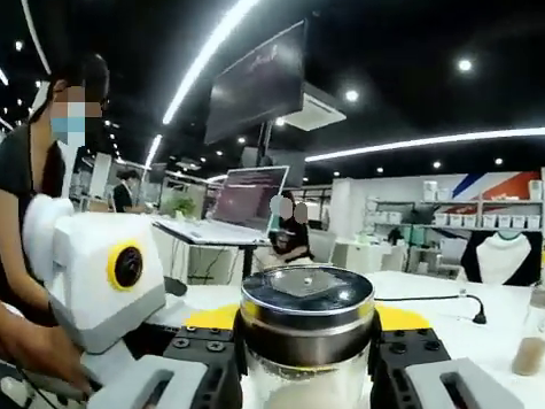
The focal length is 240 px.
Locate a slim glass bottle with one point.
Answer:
(536, 328)

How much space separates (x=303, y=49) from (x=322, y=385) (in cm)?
78.6

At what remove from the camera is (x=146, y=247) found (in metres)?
0.130

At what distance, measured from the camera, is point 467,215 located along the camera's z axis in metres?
3.672

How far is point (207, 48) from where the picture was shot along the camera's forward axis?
217.6 cm

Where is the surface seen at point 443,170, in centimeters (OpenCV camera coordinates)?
(386.6, -77.2, 449.9)

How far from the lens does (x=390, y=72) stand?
2.460 m

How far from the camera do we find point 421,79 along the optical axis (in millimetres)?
2366

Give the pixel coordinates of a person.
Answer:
[28, 195]

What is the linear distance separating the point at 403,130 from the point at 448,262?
2.529m

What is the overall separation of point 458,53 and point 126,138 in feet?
24.922

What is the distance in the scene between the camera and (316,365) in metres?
0.078

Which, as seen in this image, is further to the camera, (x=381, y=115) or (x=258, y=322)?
(x=381, y=115)

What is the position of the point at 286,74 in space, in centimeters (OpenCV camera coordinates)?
(3.2, -40.1, 67.3)

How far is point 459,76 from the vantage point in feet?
6.578

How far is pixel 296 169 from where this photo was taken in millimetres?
2165

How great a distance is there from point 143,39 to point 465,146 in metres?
5.899

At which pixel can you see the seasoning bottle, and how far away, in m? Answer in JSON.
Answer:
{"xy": [308, 354], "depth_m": 0.078}

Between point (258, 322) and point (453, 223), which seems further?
point (453, 223)

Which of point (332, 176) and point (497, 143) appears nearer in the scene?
point (497, 143)
